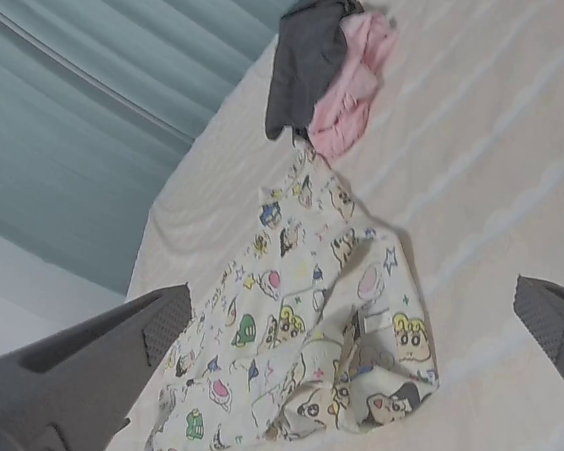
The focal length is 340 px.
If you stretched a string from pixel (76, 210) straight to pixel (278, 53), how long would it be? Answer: 213.7 cm
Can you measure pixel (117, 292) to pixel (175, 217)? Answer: 185.3 cm
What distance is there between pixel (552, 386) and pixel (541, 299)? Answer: 16.7 cm
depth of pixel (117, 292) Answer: 274.0 cm
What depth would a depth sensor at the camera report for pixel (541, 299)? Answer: 7.5 cm
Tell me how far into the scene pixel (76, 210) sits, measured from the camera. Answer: 218.6 cm
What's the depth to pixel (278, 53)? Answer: 53.8 cm
